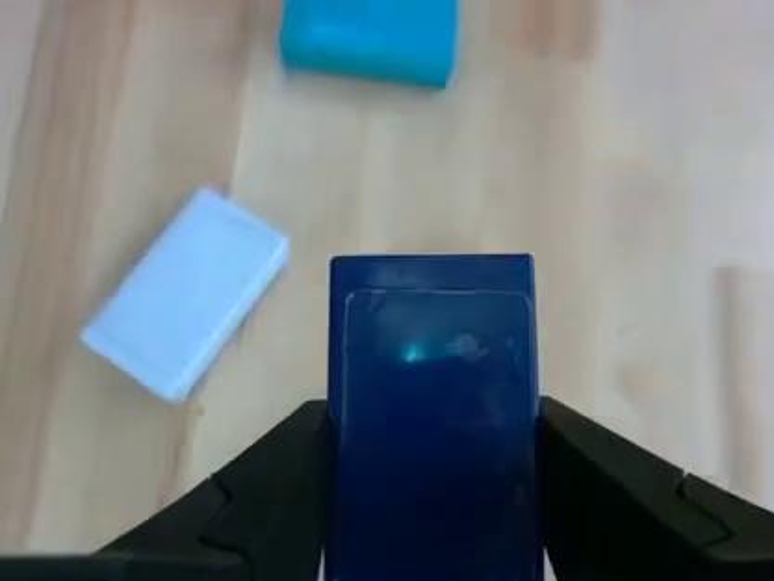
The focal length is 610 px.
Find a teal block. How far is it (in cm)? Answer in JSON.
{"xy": [383, 39], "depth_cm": 21.3}
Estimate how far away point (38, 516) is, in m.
0.185
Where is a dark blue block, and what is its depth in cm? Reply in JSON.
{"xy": [433, 554], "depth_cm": 9.3}
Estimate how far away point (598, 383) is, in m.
0.208
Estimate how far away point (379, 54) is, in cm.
21.2
